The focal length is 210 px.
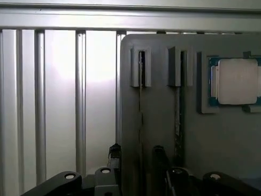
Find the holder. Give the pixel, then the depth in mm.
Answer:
(162, 94), 202 mm

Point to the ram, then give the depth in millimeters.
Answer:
(140, 105), 198 millimeters

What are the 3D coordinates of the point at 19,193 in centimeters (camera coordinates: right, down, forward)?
(-10.9, 9.4, 20.3)

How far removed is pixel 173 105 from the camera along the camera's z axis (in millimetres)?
204

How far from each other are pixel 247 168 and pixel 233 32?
13.6cm

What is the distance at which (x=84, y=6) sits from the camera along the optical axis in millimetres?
197

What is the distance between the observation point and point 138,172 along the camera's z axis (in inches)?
7.81

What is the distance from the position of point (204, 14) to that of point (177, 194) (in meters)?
0.183

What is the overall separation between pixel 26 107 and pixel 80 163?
0.252 ft

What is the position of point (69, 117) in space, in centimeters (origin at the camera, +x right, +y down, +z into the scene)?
(-6.0, 2.0, 20.4)

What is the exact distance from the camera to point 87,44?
0.200m

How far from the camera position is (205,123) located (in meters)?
0.208

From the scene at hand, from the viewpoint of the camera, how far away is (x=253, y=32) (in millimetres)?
215

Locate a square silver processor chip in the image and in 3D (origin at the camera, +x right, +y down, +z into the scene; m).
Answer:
(237, 82), at (0.097, -0.014, 0.195)

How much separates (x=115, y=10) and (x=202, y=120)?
0.446ft

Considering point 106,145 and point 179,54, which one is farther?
point 106,145

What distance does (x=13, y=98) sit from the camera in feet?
0.645

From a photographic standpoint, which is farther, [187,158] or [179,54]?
[187,158]

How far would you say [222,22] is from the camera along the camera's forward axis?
0.696 ft
